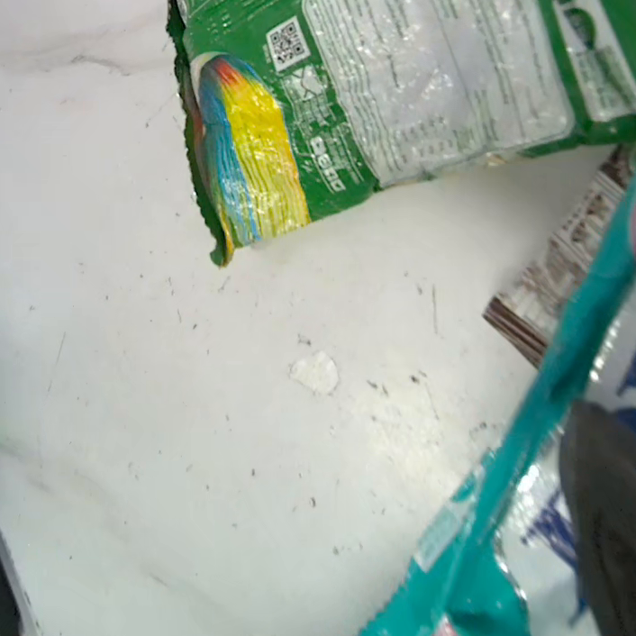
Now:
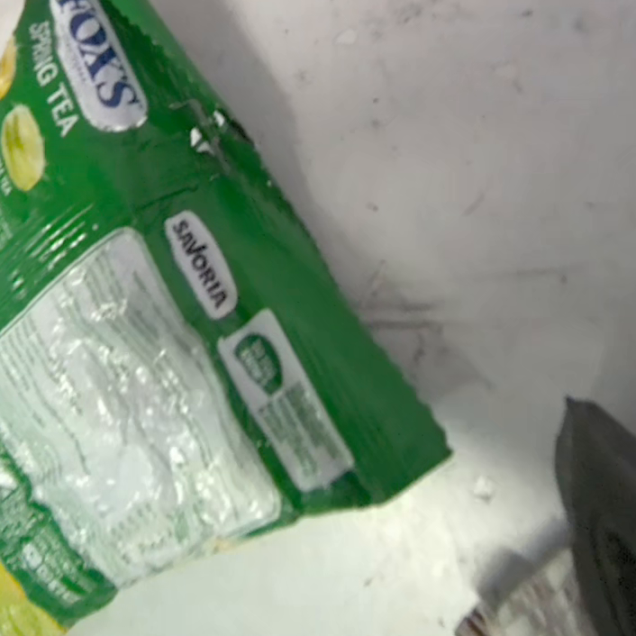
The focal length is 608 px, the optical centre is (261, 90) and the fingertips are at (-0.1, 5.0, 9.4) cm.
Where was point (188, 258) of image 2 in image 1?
out of view
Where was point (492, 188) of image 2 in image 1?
out of view
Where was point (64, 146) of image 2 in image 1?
out of view
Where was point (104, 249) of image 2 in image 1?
out of view
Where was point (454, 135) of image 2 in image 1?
out of view
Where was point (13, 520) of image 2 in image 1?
[312, 116]
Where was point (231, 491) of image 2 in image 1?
[526, 114]
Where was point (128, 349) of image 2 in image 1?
out of view
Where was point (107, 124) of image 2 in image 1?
out of view
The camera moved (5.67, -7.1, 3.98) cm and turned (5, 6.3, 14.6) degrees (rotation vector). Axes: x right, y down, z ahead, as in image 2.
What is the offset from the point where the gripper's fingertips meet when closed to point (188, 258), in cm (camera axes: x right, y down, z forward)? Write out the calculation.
In image 1: out of view, so can't triangulate
Depth ≈ 12.5 cm
Right of the camera ≈ -1.5 cm
Down from the camera ≈ 3.3 cm
Offset = (right, down, depth) − fingertips = (-1.5, 3.3, 12.5) − (-0.1, 5.0, 9.4) = (-1.4, -1.7, 3.1) cm
Would the fingertips close on that exact spot? no
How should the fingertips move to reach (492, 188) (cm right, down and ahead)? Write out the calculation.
In image 1: out of view, so can't triangulate
Depth ≈ 11.3 cm
Right of the camera = (x − centre x) × depth ÷ focal length = (492 − 261) × 11.3 ÷ 608 = 4.3 cm
Down from the camera = (y − centre y) × depth ÷ focal length = (188 − 90) × 11.3 ÷ 608 = 1.8 cm
Offset = (right, down, depth) − fingertips = (4.3, 1.8, 11.3) − (-0.1, 5.0, 9.4) = (4.4, -3.2, 1.9) cm
Would the fingertips close on that exact spot? no
